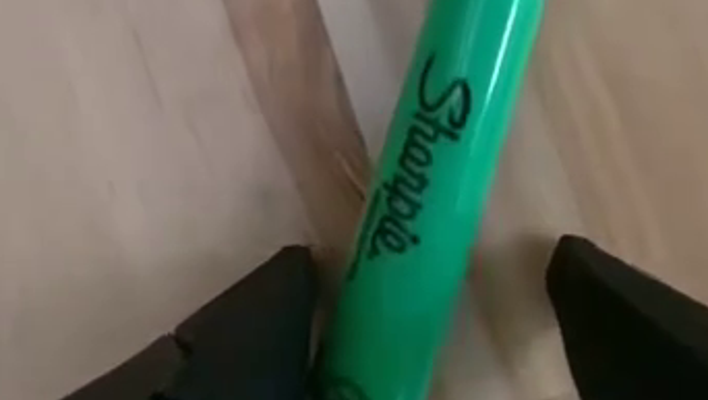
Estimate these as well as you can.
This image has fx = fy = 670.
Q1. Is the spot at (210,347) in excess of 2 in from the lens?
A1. yes

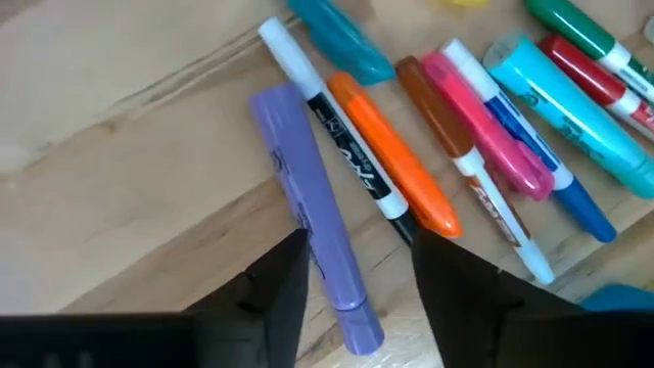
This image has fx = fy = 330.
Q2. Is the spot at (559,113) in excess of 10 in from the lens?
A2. no

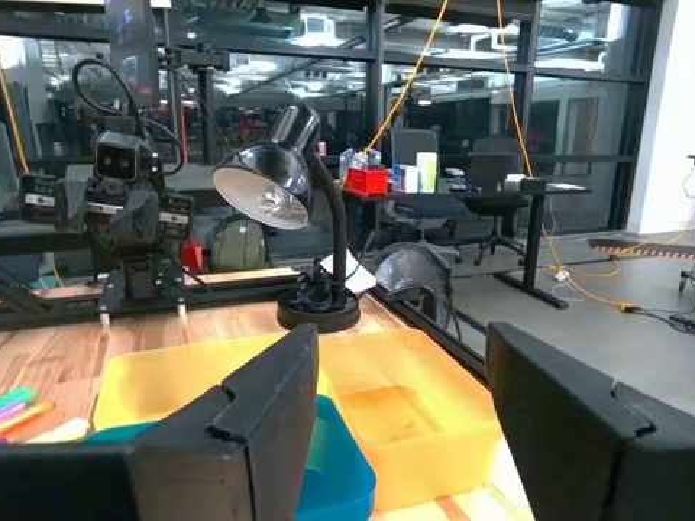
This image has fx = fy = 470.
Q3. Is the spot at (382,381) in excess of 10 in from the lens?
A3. yes

